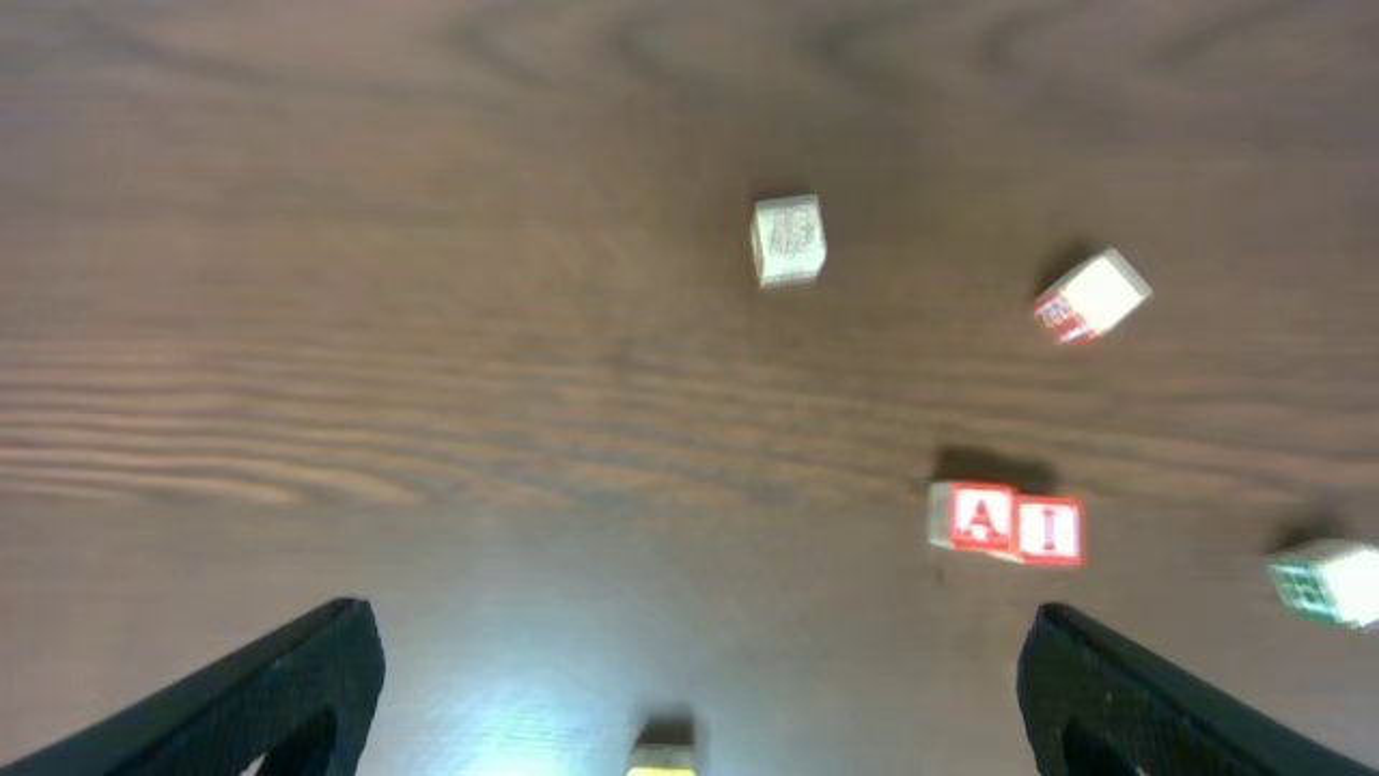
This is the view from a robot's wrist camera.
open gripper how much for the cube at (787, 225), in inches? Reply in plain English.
Measured across, the cube at (787, 225) comes to 1.4 inches.

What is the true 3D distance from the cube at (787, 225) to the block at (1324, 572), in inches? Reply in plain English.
The block at (1324, 572) lies at a distance from the cube at (787, 225) of about 11.6 inches.

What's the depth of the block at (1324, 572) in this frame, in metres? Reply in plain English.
The camera sees the block at (1324, 572) at a depth of 0.319 metres.

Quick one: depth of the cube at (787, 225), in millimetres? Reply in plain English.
The camera sees the cube at (787, 225) at a depth of 334 millimetres.

